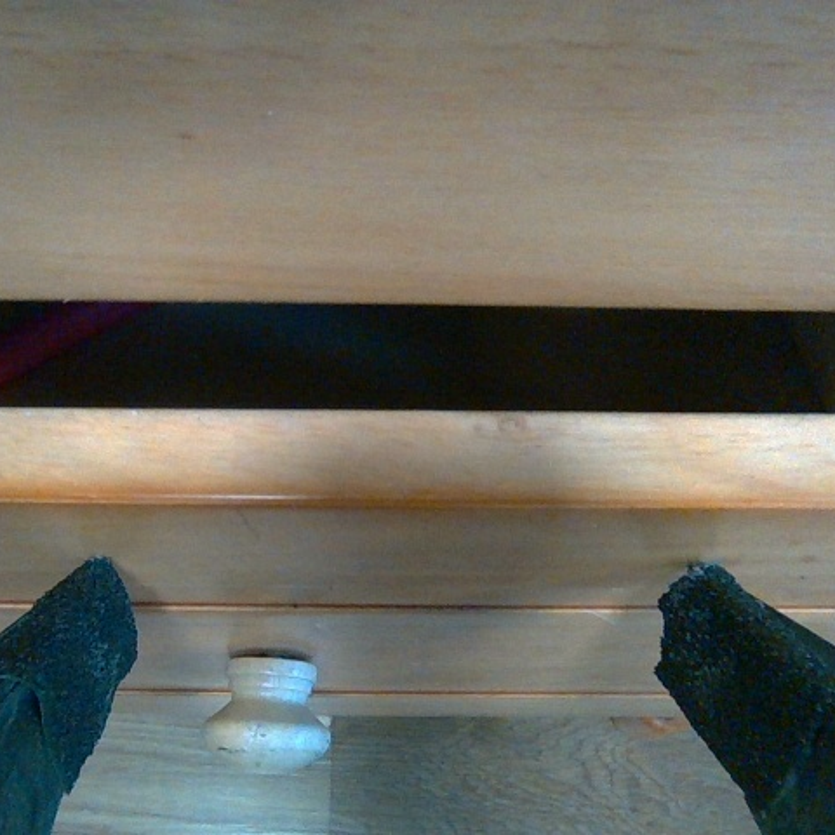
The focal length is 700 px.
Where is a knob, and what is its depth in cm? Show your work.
Pixel: (267, 710)
Edge pixels: (230, 693), (329, 730)
Apparent size = √((329 - 230)² + (730 - 693)²) = 106 px
Actual size ≈ 1.9 cm
Distance from the camera = focal length × actual size / apparent size = 700 × 1.9 / 106 = 12.5 cm
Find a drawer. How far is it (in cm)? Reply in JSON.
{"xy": [324, 456], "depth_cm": 7.7}
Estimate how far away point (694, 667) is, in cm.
8.8
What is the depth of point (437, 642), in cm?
12.0
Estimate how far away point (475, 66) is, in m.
0.06
